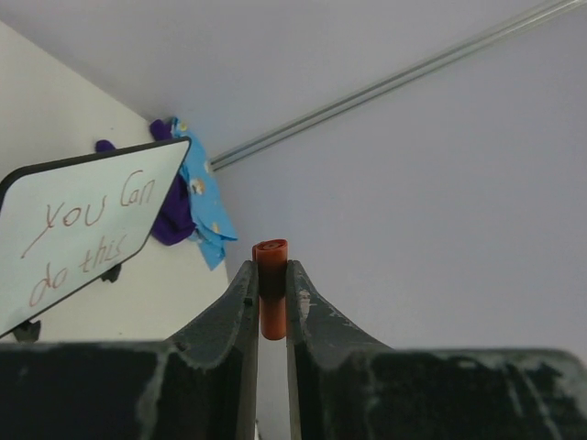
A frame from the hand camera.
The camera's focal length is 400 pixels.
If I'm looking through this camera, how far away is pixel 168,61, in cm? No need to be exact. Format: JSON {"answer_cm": 73}
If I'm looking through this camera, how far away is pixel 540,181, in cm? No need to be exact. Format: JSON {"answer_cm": 79}
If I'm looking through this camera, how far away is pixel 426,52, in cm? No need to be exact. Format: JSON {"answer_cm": 91}
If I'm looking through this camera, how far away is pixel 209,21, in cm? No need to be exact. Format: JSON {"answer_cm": 68}
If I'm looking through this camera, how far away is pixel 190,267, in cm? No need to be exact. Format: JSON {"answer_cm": 79}
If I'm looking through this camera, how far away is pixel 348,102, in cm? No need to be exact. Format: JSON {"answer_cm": 98}
